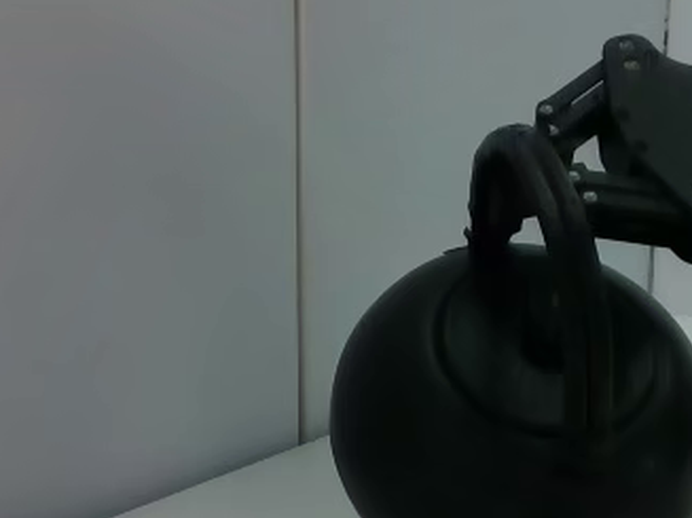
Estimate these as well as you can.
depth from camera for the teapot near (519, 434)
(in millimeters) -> About 364 millimeters.
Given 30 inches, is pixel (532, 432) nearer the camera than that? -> Yes.
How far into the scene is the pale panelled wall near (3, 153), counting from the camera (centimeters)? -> About 53.1 centimeters.
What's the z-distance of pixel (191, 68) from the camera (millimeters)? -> About 602 millimeters.
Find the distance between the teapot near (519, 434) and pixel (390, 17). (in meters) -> About 0.389 meters.
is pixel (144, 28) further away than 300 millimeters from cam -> Yes.
